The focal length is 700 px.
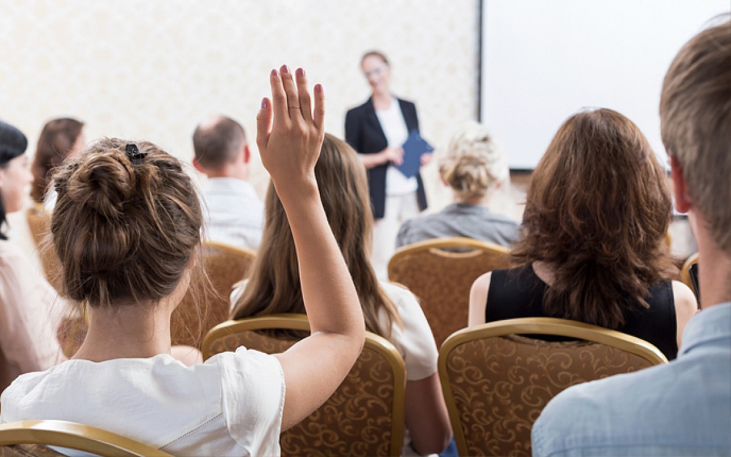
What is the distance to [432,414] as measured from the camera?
168 centimetres

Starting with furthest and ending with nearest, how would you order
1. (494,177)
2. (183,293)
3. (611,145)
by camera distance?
1. (494,177)
2. (611,145)
3. (183,293)

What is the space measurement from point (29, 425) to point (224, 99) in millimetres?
5093

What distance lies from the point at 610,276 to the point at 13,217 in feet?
17.7

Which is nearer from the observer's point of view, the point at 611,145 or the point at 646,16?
the point at 611,145

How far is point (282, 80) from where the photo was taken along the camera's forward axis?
0.85m

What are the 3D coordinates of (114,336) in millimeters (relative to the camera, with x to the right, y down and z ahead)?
(-354, 152, 980)

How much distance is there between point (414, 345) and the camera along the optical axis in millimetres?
1646

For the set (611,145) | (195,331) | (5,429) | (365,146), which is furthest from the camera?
(365,146)

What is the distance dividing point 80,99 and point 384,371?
16.9 feet

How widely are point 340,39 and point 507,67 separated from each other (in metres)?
1.35

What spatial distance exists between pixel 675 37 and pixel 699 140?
200 inches

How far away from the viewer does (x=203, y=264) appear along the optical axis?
118 centimetres

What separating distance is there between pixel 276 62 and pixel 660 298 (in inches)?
182

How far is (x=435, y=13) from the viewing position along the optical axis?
217 inches

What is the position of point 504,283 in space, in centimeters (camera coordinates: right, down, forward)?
(33, 13, 164)

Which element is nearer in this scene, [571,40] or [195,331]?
[195,331]

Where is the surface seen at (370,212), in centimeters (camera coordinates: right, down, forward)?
(1, -4, 179)

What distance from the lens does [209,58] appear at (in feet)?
18.5

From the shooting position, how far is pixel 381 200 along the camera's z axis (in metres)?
5.11

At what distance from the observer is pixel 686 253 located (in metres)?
5.06

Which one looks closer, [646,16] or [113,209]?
[113,209]

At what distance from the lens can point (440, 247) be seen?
2381 millimetres
